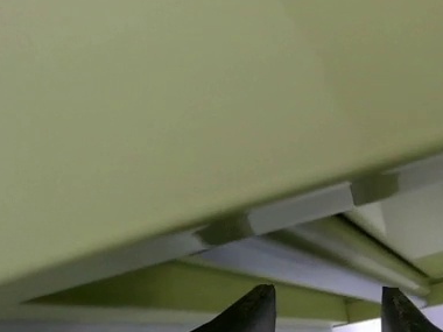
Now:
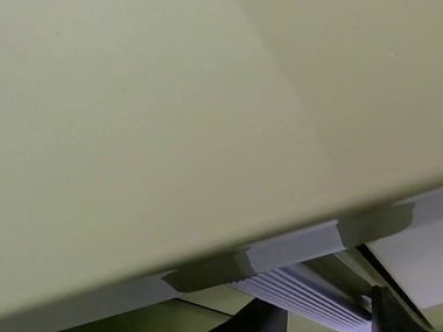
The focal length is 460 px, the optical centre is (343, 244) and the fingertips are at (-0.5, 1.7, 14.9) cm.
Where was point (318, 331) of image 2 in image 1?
[316, 284]
